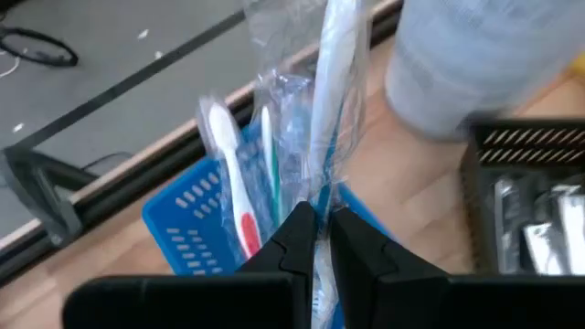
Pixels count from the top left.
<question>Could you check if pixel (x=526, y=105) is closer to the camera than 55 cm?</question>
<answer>yes</answer>
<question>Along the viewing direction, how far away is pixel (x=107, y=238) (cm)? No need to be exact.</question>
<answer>The depth is 25 cm.</answer>
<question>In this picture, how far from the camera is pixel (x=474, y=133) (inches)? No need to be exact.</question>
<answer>That's 7 in.</answer>
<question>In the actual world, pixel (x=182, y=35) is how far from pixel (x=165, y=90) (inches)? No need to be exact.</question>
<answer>I'd say 13 in.</answer>
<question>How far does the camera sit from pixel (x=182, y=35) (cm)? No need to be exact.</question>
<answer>It's 143 cm away.</answer>
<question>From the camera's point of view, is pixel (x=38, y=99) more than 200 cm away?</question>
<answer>no</answer>
